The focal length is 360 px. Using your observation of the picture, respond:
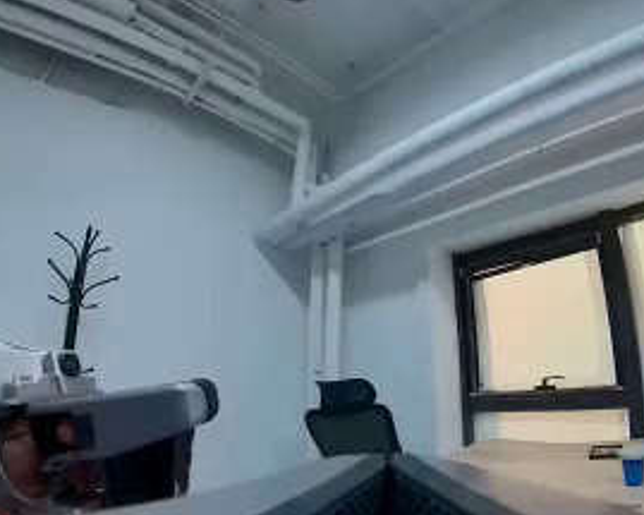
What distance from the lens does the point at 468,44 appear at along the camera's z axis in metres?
1.93

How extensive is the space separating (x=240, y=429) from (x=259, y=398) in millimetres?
233

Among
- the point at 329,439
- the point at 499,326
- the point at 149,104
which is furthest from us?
the point at 149,104

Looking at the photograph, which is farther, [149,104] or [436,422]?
[149,104]

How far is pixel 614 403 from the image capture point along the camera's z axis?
1.22 m

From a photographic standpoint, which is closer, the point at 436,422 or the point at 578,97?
the point at 578,97

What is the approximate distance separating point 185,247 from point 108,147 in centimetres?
77.3

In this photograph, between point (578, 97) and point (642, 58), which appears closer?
point (642, 58)

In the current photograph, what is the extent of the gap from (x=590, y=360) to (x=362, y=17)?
247.9cm

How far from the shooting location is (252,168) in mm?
2683

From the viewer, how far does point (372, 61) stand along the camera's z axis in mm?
2500

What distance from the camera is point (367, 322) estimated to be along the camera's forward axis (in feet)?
7.37

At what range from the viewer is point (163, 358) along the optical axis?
2.00 m

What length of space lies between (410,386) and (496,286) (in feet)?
2.53

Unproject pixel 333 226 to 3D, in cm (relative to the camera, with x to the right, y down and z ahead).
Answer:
(7.0, -19.3, 222.3)

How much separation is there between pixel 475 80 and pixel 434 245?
0.99m

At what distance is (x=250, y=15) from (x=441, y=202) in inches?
70.67

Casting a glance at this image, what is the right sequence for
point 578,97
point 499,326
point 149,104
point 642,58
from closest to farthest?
point 642,58, point 578,97, point 499,326, point 149,104

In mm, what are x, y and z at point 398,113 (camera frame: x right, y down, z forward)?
(490, -971, 2295)

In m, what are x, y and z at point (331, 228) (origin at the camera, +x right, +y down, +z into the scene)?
(0.056, -0.179, 2.241)

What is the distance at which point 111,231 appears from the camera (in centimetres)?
198.3

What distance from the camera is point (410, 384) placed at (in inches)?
73.07

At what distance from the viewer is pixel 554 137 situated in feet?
4.08
